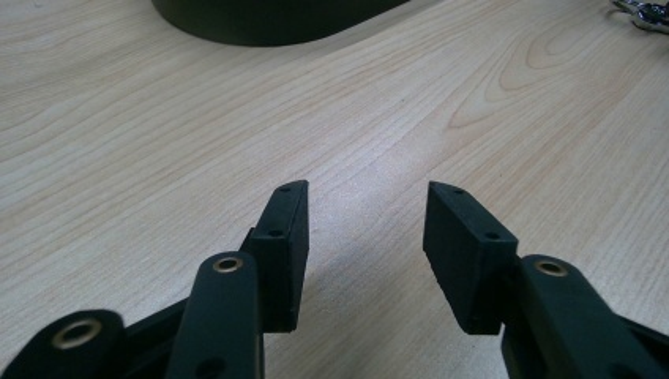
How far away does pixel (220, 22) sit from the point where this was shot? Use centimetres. about 18.3 cm
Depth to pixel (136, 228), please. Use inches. about 5.0 in
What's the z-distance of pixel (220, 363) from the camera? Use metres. about 0.047 m
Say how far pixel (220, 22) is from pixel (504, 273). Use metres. about 0.183 m
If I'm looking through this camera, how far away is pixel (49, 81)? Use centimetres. about 17.0 cm
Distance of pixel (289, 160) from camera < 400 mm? yep
